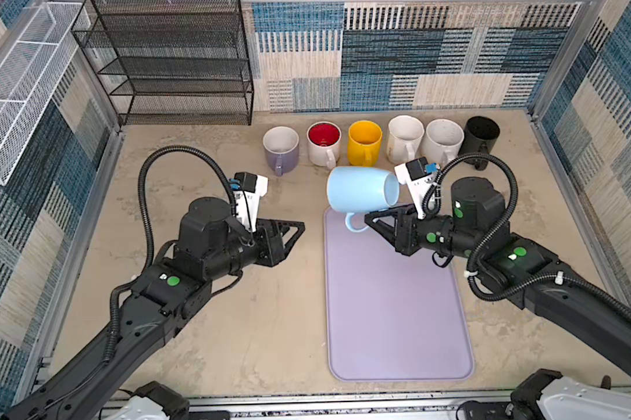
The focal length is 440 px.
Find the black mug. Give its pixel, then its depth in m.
(481, 132), 1.070 m
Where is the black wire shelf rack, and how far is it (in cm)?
(162, 59), 112.4 cm
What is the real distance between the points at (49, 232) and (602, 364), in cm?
100.9
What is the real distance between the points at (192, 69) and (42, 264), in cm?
56.9
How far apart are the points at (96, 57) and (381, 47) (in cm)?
72.1
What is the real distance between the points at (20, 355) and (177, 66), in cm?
71.7
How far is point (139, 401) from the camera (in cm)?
63.8
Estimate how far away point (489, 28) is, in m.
1.08
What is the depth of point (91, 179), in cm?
115.4
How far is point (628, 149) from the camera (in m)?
0.93
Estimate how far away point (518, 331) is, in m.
0.86
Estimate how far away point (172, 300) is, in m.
0.55
